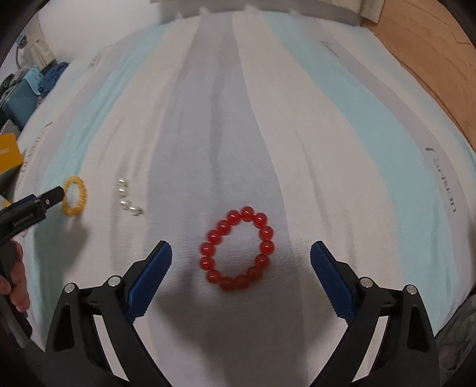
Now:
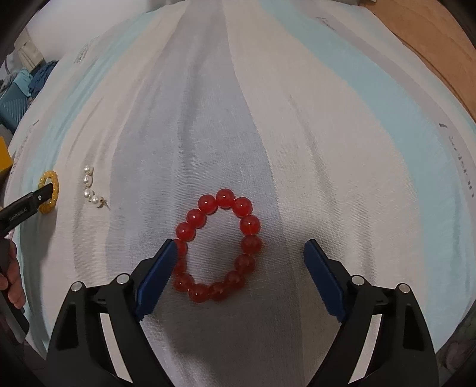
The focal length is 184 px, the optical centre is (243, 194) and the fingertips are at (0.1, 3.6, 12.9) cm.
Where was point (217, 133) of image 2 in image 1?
[239, 161]
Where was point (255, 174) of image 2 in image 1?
[269, 195]
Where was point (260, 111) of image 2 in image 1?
[272, 143]
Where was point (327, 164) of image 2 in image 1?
[323, 190]
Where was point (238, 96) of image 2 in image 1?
[254, 128]
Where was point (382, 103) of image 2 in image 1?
[373, 134]
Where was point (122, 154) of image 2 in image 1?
[156, 172]
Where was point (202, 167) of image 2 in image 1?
[228, 187]
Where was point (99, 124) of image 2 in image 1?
[128, 140]
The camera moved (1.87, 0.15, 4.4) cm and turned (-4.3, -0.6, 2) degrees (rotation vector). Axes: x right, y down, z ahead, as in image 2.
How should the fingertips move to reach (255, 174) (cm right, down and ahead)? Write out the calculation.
In image 1: (269, 195)
Lens distortion: small
With the camera's turn undone = (269, 195) rotated by (4.3, 0.6, -2) degrees = (271, 180)
Parallax in x = 271 - 255 = 16 px
Pixels from centre = 271 - 243 = 28 px
Depth = (focal length * move right - pixels from centre * move ahead) / parallax = (184 * 1.87 - 28 * 4.4) / 16 = (344.08 - 123.2) / 16 = 220.88 / 16 = 13.8 cm
Right of the camera = (x - centre x) * depth / focal length = (255 - 243) * 13.8 / 184 = 0.9 cm
Down from the camera = (y - centre y) * depth / focal length = (174 - 194) * 13.8 / 184 = -1.5 cm
From the fingertips = (right, down, depth) - fingertips = (0.9, -1.5, 13.8) - (0.1, 3.6, 12.9) = (0.8, -5.1, 0.9) cm
Between the fingers? no
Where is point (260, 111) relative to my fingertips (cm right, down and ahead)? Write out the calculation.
In image 1: (272, 143)
Lens distortion: too large to triangulate
Depth ≈ 16.2 cm
Right of the camera ≈ 1.6 cm
Down from the camera ≈ -7.8 cm
From the fingertips = (right, down, depth) - fingertips = (1.6, -7.8, 16.2) - (0.1, 3.6, 12.9) = (1.5, -11.4, 3.3) cm
Between the fingers? no
